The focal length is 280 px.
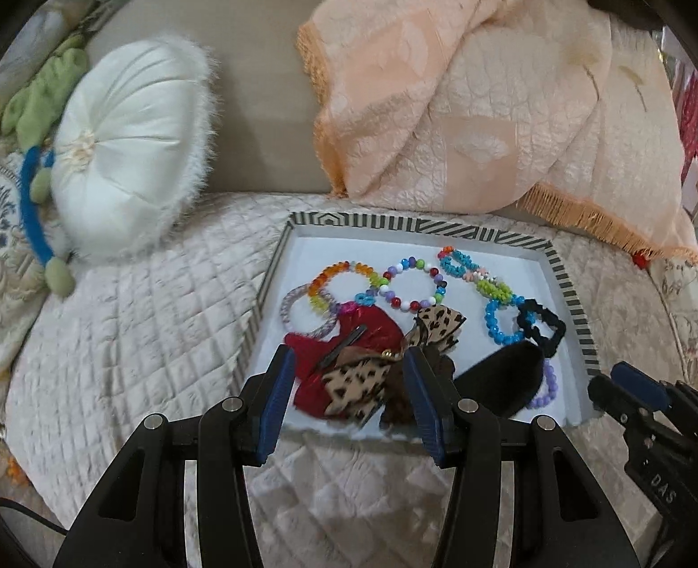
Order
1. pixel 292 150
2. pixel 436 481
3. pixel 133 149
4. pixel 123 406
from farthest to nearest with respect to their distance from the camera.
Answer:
pixel 292 150 → pixel 133 149 → pixel 123 406 → pixel 436 481

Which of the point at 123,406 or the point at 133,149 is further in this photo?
the point at 133,149

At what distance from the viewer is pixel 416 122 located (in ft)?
0.95

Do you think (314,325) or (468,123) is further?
(468,123)

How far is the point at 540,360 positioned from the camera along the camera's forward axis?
0.535 feet

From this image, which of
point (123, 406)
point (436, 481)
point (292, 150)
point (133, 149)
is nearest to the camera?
point (436, 481)

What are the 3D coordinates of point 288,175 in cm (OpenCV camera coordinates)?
(-9.9, -17.8, 42.4)

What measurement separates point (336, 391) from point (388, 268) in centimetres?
15.5

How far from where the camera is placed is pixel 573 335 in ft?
0.72

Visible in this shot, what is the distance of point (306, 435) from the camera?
0.627ft

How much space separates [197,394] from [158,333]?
93 mm

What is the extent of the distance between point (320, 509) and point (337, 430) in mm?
67

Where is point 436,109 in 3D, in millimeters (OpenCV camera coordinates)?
(112, -225, 292)

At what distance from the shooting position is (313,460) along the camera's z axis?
178mm

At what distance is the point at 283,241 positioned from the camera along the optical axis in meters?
0.28

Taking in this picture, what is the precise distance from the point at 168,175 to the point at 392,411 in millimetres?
362

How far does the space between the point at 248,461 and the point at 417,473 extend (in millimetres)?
163

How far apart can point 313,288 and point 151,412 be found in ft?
0.68

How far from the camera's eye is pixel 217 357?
0.24 meters

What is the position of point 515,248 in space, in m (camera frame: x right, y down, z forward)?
(0.211, -0.046, 0.302)

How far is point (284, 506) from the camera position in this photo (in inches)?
5.98

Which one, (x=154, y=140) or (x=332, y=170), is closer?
(x=154, y=140)

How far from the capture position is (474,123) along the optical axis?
0.28 meters
